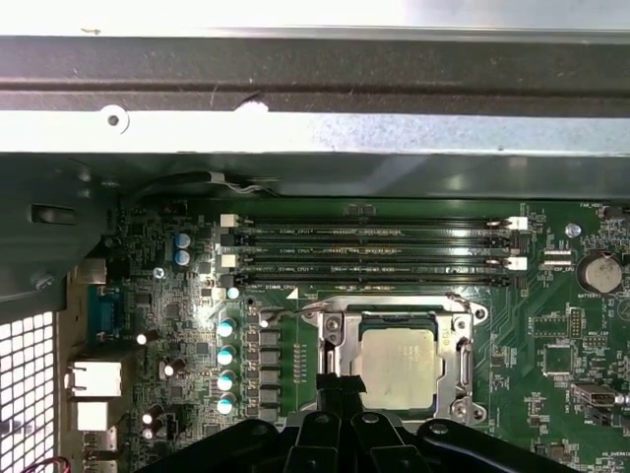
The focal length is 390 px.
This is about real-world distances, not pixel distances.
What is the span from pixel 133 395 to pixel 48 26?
22.4cm

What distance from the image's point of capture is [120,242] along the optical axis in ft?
0.696

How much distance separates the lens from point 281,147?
0.065 m

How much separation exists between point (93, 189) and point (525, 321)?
0.224 metres

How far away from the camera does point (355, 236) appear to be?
0.697 ft

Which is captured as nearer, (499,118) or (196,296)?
(499,118)

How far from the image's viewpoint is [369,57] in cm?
6.3

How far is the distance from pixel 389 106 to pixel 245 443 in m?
0.087

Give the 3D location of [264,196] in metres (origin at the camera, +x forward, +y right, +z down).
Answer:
(0.212, -0.028, -0.024)

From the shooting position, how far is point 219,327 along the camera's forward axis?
0.205 meters

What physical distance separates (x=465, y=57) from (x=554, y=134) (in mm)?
20

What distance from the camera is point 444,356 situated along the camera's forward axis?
0.679ft

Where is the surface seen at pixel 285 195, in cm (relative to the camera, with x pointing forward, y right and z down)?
(20.8, -1.5, -2.4)

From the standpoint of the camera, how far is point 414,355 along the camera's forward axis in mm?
206

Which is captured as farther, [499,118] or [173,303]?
[173,303]

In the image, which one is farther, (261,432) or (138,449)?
(138,449)

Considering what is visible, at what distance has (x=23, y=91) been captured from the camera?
0.064m
